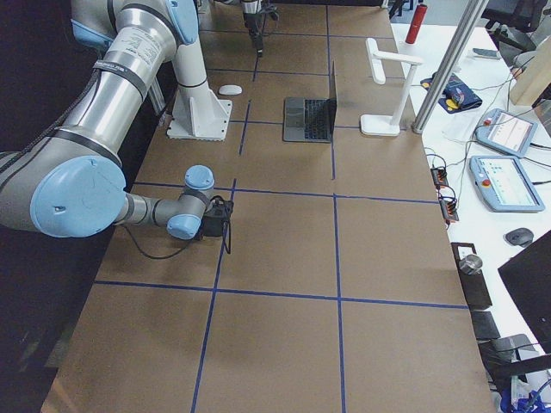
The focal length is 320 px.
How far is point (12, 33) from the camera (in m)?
0.722
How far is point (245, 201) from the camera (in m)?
1.220
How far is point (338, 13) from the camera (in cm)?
207.8
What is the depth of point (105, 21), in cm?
62.8
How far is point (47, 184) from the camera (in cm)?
40.0
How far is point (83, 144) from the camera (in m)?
0.445
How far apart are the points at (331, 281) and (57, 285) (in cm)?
87.5
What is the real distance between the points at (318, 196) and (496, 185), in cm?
78.7
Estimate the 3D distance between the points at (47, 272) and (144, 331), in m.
0.338
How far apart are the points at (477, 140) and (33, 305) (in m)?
1.888
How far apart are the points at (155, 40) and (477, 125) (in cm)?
159.1
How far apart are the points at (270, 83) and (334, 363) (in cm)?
132.9
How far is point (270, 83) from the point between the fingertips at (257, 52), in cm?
27.3
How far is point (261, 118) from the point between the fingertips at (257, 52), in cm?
28.4
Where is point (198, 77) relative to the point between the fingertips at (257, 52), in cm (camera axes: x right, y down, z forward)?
-22.7, 16.7, -13.8
